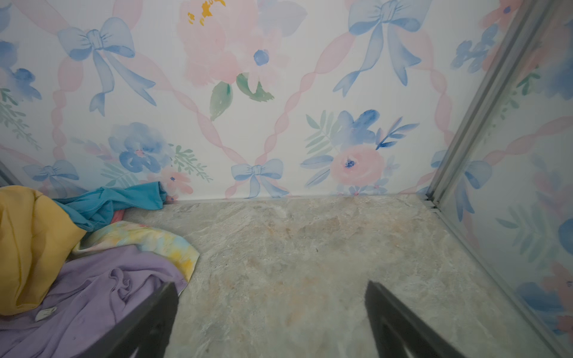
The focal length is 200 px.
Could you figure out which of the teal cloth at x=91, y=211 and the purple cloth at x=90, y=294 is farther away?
The teal cloth is more distant.
